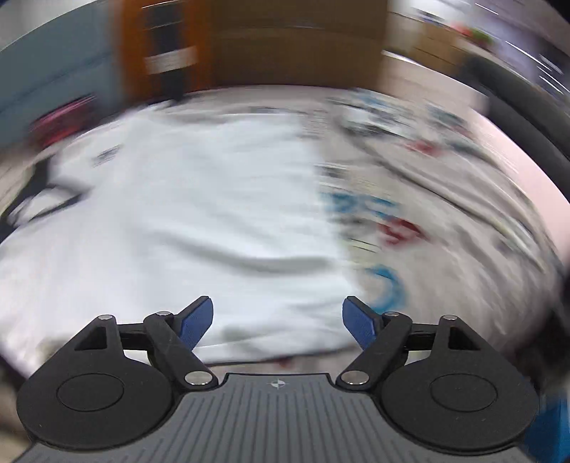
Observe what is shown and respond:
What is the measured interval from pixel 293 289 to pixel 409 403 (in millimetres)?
154

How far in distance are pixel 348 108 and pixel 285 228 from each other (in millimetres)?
302

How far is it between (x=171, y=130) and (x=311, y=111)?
0.733 ft

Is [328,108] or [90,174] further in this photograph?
[328,108]

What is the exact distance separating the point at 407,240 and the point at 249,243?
0.145 meters

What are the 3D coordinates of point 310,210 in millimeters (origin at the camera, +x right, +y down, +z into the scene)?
(34, -25, 252)

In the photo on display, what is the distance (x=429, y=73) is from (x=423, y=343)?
2.276 feet

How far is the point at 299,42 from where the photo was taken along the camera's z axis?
18.28 inches

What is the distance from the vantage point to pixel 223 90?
483 millimetres

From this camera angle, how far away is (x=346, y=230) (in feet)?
0.776

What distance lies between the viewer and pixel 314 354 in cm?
16.9

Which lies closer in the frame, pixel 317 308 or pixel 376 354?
pixel 376 354

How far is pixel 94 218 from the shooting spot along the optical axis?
239mm

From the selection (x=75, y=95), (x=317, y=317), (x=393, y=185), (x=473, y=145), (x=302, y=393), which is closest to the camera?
(x=302, y=393)

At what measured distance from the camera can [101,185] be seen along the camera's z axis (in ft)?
0.900

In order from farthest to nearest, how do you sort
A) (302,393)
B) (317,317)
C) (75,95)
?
(75,95) > (317,317) > (302,393)

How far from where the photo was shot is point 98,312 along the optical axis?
17.5 cm

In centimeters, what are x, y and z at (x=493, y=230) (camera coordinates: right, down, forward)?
(24.2, -0.7, 22.2)

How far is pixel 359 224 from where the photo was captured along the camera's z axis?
0.796 ft

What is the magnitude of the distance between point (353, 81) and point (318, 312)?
0.570 meters

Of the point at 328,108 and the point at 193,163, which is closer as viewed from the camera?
the point at 193,163

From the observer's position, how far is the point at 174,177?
0.911ft

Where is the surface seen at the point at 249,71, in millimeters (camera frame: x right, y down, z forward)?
(-58, -376, 518)
